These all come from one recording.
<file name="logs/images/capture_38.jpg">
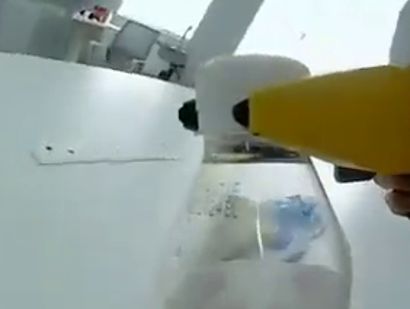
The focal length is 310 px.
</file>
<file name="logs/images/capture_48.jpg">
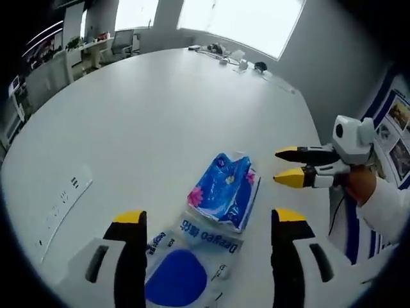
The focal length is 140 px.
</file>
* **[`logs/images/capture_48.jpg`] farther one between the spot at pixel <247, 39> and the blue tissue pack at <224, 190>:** the spot at pixel <247, 39>
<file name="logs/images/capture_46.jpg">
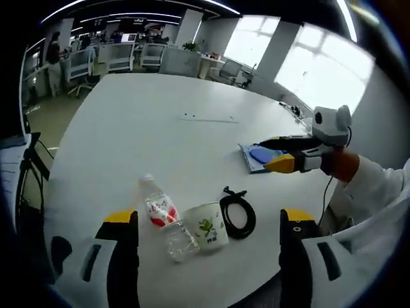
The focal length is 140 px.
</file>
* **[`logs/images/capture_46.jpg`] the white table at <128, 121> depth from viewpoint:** 39 cm
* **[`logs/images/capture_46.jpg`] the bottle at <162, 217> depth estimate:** 19 cm
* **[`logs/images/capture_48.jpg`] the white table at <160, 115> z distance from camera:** 32 cm
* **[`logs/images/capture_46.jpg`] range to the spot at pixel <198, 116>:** 54 cm
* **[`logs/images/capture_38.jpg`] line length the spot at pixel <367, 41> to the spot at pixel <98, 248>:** 265 cm
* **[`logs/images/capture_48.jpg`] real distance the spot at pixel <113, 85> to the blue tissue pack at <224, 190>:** 52 cm
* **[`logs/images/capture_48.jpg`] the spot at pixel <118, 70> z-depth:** 44 cm
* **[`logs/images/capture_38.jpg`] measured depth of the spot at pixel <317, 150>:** 6 cm
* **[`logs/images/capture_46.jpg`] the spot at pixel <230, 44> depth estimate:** 337 cm
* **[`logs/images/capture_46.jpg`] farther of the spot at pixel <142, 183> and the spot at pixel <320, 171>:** the spot at pixel <320, 171>
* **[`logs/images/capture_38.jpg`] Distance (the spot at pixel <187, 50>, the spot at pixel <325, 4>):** 156 cm
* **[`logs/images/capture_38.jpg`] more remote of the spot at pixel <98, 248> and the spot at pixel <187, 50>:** the spot at pixel <187, 50>
